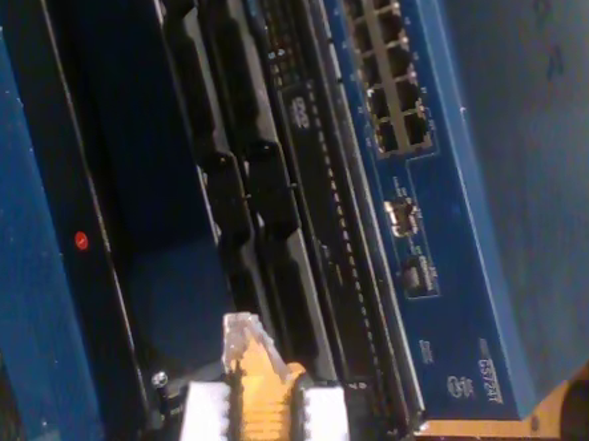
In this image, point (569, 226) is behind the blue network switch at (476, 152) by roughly 0.058 metres.
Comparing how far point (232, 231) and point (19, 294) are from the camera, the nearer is point (232, 231).
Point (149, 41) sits 0.405 metres from the camera.
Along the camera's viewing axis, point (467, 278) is 0.328 metres out.
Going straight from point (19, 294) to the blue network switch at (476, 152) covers 0.273 metres.
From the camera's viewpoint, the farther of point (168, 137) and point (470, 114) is point (168, 137).
